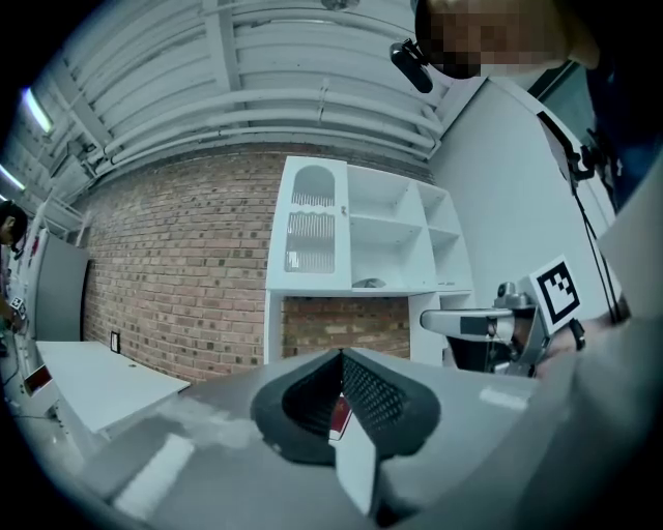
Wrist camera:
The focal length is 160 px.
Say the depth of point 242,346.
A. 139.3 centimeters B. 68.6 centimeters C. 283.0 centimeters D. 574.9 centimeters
B.
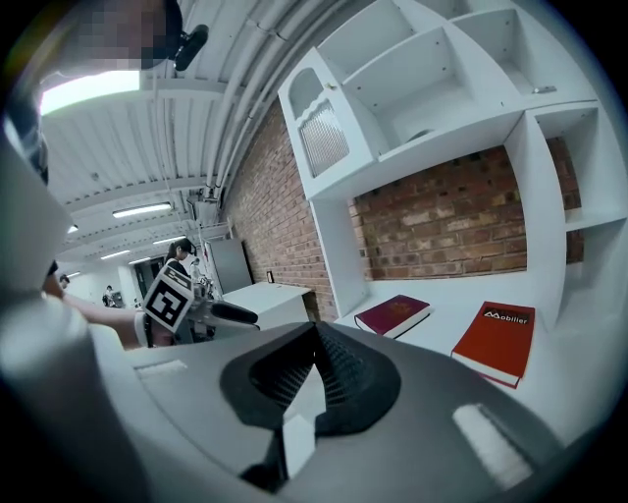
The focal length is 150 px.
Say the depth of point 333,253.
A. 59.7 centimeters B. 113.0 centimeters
A.
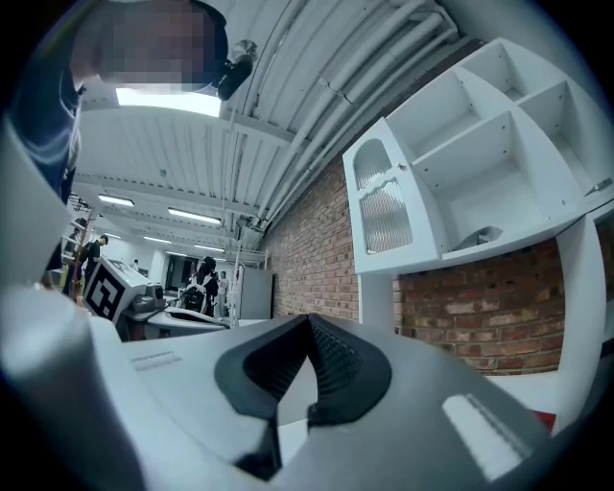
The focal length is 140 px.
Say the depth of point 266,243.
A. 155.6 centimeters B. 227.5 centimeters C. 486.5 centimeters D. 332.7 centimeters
D.
